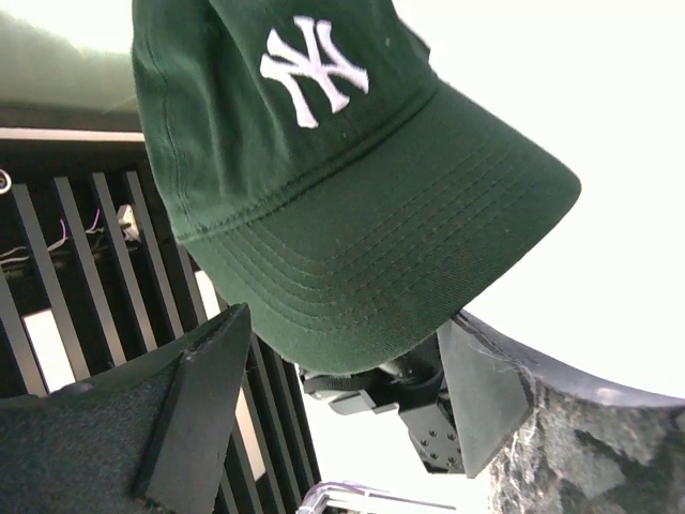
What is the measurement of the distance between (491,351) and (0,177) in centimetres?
219.0

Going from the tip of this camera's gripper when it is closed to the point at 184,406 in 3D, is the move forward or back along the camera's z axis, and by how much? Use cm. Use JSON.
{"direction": "back", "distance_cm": 6.8}

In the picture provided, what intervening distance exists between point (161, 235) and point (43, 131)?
0.829 metres

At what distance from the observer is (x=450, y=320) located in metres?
0.127

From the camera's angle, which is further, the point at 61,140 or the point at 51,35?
the point at 61,140

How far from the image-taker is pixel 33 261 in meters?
1.958

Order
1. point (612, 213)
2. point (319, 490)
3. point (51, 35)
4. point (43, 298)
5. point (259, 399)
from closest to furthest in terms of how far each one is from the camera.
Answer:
point (612, 213) < point (319, 490) < point (51, 35) < point (43, 298) < point (259, 399)

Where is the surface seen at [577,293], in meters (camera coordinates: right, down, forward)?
(0.334, 0.046, 0.601)

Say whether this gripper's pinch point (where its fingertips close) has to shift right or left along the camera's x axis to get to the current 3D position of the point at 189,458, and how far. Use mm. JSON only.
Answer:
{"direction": "left", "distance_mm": 31}

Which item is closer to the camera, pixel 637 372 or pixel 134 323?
pixel 637 372

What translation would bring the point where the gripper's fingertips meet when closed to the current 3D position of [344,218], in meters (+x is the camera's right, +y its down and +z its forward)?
(0.000, -0.034, 0.001)

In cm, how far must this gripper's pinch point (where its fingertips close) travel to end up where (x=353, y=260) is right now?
1.9

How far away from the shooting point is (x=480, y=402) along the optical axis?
0.090 meters

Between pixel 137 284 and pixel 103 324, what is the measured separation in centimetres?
31.3

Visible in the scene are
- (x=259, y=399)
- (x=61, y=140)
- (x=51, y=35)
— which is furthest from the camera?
(x=259, y=399)

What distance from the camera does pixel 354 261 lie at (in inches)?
5.80

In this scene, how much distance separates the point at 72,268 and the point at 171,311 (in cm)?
58.0

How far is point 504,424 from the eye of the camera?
0.076 metres

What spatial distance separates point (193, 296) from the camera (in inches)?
97.88

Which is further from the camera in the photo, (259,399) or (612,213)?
(259,399)

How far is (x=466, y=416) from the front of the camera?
0.331ft

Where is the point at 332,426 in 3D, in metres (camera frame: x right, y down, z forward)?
(-0.030, 0.350, 0.889)

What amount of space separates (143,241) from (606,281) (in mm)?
2400

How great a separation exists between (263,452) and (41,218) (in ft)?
5.803

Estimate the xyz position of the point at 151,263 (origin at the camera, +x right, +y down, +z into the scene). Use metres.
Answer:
(-1.141, 0.012, 2.443)

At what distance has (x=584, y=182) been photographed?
1.850ft

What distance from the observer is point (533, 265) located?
62.0 cm
